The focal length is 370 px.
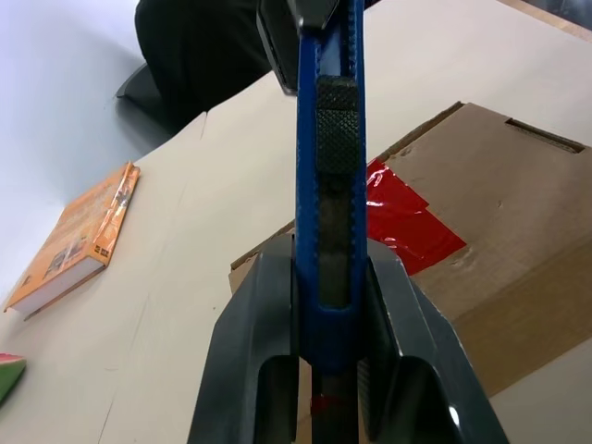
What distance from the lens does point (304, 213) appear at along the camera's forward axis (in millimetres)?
74

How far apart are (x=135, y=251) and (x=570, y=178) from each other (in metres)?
0.458

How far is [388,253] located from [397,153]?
118mm

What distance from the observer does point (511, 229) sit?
4.86 inches

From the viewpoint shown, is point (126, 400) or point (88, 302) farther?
point (88, 302)

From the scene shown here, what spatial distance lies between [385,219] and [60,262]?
1.677ft

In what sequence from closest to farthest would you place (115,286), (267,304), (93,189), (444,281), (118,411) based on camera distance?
(267,304), (444,281), (118,411), (115,286), (93,189)

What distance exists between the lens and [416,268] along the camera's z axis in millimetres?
135

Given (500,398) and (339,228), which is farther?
(500,398)

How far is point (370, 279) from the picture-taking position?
0.074 m

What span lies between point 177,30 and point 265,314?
0.958 m

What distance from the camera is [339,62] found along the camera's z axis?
8.4 centimetres

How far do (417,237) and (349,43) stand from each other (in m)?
0.085

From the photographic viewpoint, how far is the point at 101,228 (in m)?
0.502

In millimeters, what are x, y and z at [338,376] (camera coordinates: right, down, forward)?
(9, 30, 72)

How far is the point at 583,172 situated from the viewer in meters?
0.122

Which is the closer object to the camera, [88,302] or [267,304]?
[267,304]

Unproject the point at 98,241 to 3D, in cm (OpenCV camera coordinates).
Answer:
(-26.4, 2.6, 48.7)

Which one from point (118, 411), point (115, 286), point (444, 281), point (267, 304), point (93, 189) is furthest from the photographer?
point (93, 189)

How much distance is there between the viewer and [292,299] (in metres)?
0.067

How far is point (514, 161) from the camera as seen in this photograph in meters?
0.141

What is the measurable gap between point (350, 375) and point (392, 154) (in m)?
0.139

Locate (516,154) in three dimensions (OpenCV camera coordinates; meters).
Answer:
(0.088, -0.027, 0.143)
